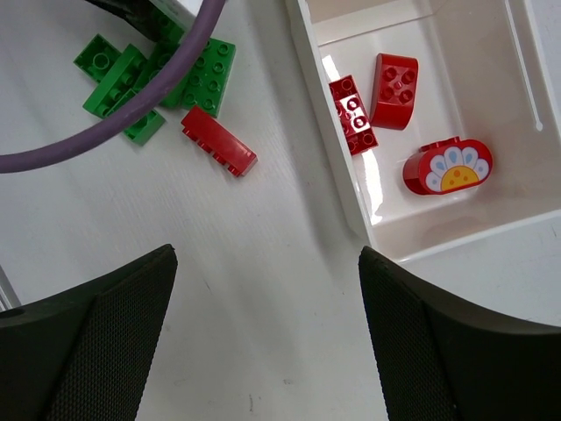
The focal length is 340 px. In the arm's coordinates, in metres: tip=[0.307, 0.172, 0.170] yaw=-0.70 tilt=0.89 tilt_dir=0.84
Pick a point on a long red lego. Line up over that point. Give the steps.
Long red lego: pixel (353, 116)
Where the gripper would land: (267, 235)
Error right in the picture ≈ 0.070 m
Error up in the picture ≈ 0.101 m
Picture right, in the arm's axes = (cos(yaw), sin(yaw)) = (cos(-0.70), sin(-0.70)) = (0.765, -0.644)
Picture up, in the arm's axes = (-sin(yaw), cos(yaw)) = (0.644, 0.765)
Move = error right × picture right + error up × picture up = 0.070 × (0.765, -0.644) + 0.101 × (0.644, 0.765) = (0.119, 0.032) m
Target = tip + move = (0.307, 0.172) + (0.119, 0.032) = (0.426, 0.204) m
Length of the move = √(0.119² + 0.032²) = 0.123 m
Lined up to begin with (within 0.02 m)? 0.123 ≥ 0.02, so no
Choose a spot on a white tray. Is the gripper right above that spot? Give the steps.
White tray: pixel (484, 88)
Where the gripper would land: (267, 235)
Error right in the picture ≈ 0.177 m
Error up in the picture ≈ 0.124 m
Picture right, in the arm's axes = (cos(yaw), sin(yaw)) = (cos(-0.70), sin(-0.70)) = (0.765, -0.644)
Picture up, in the arm's axes = (-sin(yaw), cos(yaw)) = (0.644, 0.765)
Move = error right × picture right + error up × picture up = 0.177 × (0.765, -0.644) + 0.124 × (0.644, 0.765) = (0.215, -0.019) m
Target = tip + move = (0.307, 0.172) + (0.215, -0.019) = (0.522, 0.153) m
Length of the move = √(0.215² + (-0.019)²) = 0.216 m
Lined up (within 0.02 m)? 0.216 ≥ 0.02, so no
